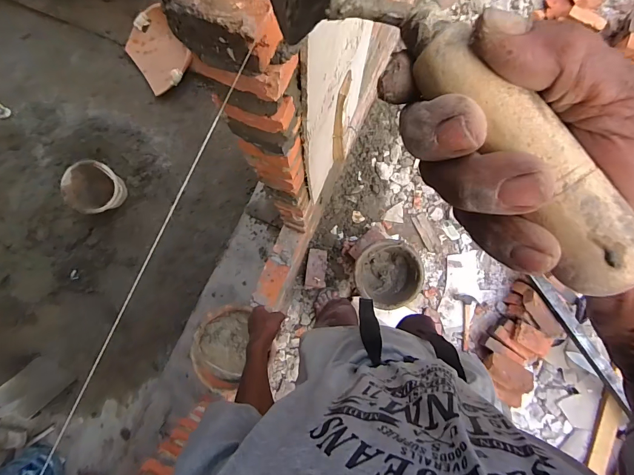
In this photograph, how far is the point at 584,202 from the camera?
0.115 m

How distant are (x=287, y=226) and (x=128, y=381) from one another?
1.563m

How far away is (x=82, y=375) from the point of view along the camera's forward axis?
2058 mm

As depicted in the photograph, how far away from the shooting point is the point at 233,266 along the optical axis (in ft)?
6.515

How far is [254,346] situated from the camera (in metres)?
0.649

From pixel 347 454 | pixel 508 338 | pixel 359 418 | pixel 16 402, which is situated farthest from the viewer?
pixel 16 402

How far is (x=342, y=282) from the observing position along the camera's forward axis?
150.2 centimetres

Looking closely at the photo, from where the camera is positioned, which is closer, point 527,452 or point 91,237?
point 527,452

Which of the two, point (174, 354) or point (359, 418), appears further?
point (174, 354)

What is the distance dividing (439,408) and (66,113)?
258.5cm

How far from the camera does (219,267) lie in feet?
6.573

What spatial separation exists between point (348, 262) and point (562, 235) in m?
1.374

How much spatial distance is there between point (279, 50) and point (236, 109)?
111 millimetres

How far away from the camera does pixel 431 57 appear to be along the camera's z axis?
0.429ft

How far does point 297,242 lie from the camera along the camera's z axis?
122.3 cm

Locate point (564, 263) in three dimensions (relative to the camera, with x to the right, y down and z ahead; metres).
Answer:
(0.087, 0.009, 0.122)

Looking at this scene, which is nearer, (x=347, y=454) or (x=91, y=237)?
(x=347, y=454)

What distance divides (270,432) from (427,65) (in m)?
0.315

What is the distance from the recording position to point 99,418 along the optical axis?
6.619ft

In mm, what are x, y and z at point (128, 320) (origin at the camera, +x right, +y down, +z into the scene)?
(-1111, 492, 2056)

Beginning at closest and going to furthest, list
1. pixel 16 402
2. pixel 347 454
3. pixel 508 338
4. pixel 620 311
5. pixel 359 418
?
pixel 620 311 < pixel 347 454 < pixel 359 418 < pixel 508 338 < pixel 16 402

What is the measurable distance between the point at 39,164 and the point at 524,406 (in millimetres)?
2788

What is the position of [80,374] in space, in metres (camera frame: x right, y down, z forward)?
(-1.382, 0.800, 2.039)
